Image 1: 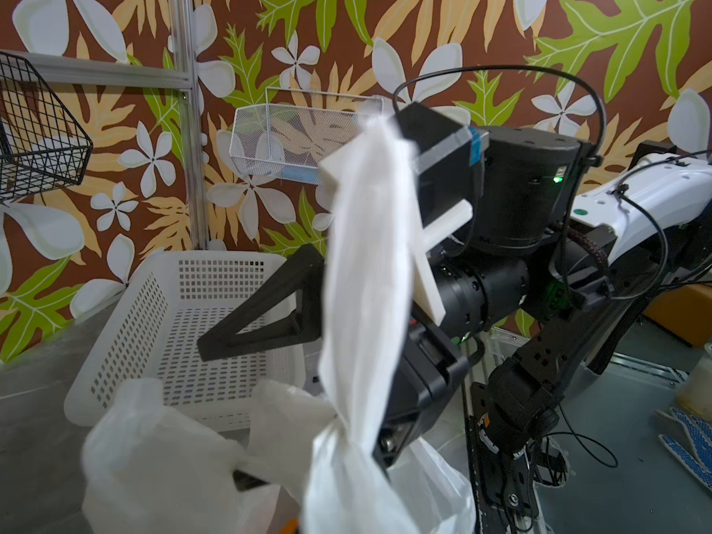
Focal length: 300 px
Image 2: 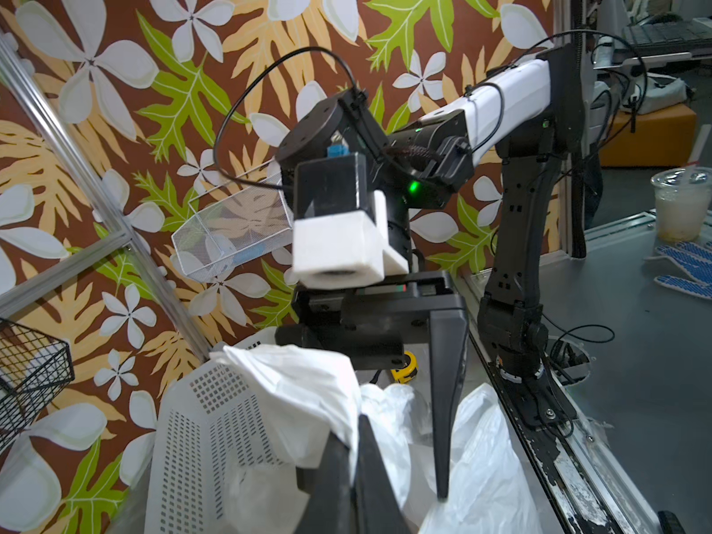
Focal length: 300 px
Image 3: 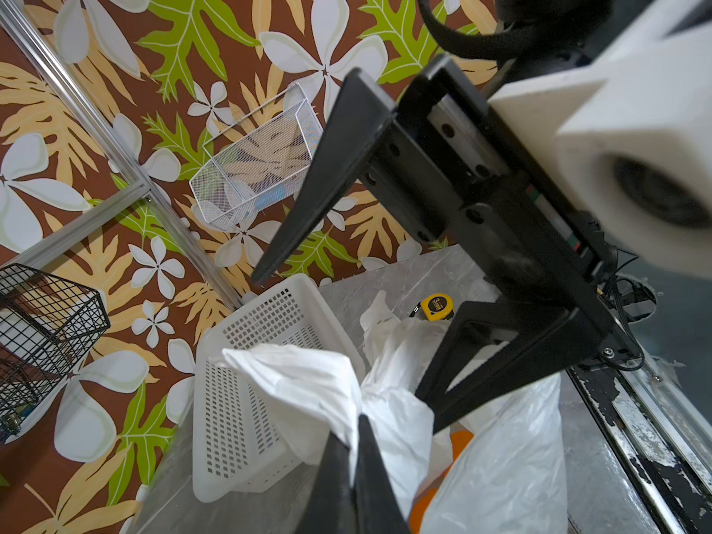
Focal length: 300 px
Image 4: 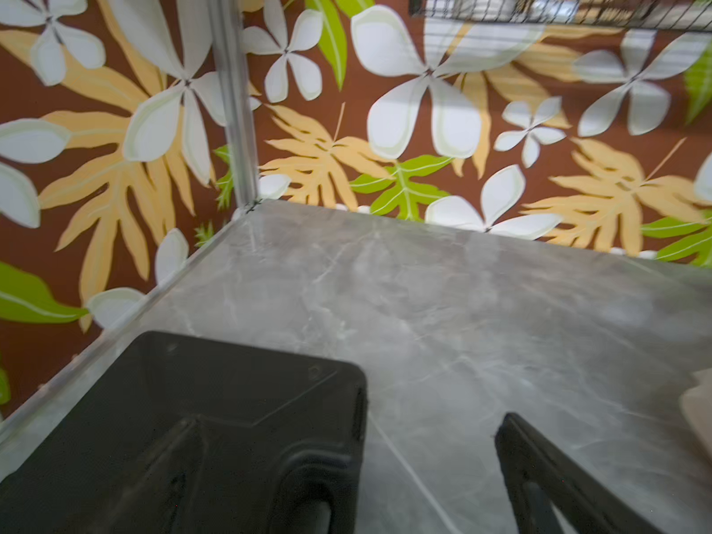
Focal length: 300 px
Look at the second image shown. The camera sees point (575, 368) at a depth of 0.49 m.
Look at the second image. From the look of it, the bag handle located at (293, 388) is 0.09 m from the camera.
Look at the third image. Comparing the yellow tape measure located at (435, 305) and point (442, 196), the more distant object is the yellow tape measure located at (435, 305).
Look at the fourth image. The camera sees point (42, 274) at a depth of 0.28 m.
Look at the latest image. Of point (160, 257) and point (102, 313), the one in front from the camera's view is point (102, 313).
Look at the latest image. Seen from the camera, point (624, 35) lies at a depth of 0.39 m.
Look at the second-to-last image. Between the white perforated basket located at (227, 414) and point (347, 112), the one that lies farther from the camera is the white perforated basket located at (227, 414).
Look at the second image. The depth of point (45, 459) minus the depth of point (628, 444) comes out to 0.09 m.
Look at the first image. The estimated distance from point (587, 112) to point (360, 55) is 0.41 m.
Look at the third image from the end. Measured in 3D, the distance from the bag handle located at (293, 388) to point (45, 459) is 0.69 m.
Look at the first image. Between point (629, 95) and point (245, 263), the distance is 0.74 m.
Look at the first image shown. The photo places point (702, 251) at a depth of 0.32 m.
